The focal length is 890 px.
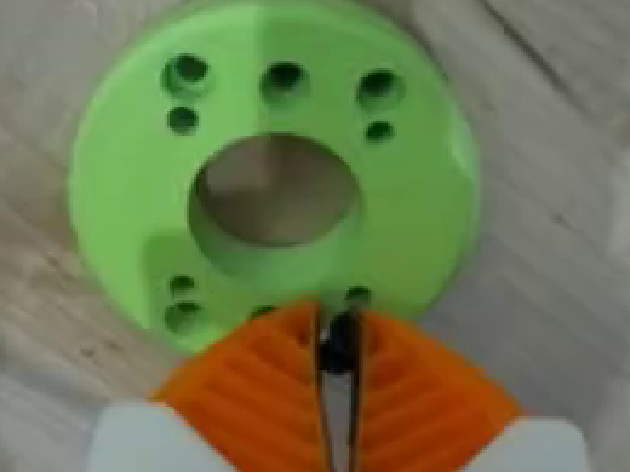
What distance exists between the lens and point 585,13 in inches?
7.57

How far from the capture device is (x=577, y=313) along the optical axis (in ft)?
0.754

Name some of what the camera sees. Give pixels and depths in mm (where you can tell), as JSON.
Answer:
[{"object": "small dark screw", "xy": [340, 340]}, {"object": "lime-green disc", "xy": [272, 160], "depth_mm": 205}]

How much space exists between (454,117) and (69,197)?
0.083 metres

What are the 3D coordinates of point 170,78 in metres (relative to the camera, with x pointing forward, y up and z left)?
(0.179, 0.031, 0.029)

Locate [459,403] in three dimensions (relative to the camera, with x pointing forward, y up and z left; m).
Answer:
(0.166, -0.032, -0.027)

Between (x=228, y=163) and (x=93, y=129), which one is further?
(x=228, y=163)

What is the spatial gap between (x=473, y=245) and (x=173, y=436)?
9.6 cm

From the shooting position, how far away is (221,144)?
18.2 centimetres

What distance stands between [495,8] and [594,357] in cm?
10.0

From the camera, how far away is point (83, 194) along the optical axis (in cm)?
18.9

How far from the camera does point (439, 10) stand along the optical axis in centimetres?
19.1

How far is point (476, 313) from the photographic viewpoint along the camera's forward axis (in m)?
0.229

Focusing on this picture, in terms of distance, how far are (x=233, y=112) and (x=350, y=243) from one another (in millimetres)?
41

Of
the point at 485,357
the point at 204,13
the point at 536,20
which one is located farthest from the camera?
the point at 485,357

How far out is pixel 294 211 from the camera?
0.210 metres

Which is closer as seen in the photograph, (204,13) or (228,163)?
(204,13)

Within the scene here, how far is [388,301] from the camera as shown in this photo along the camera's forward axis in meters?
0.205
